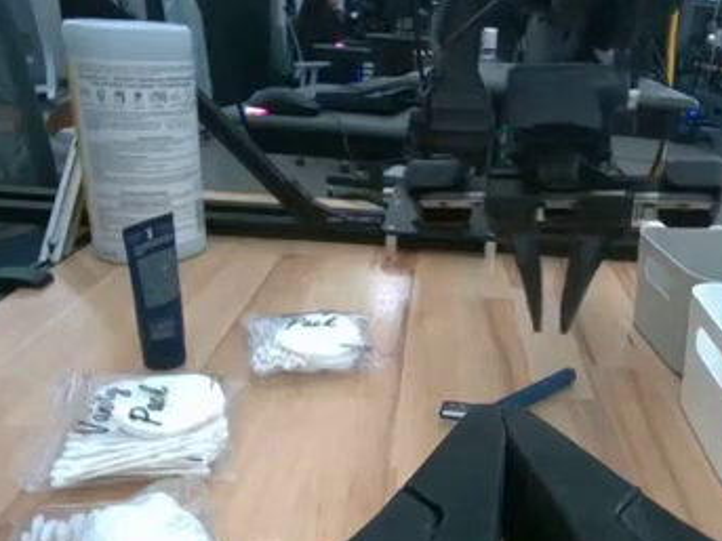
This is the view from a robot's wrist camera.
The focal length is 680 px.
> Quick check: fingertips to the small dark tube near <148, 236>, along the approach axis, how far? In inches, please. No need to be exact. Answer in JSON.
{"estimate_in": 13}
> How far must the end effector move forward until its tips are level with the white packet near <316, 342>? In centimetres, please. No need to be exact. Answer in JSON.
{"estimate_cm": 34}
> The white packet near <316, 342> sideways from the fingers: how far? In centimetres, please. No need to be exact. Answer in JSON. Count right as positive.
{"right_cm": -10}
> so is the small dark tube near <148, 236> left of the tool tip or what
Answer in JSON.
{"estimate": true}
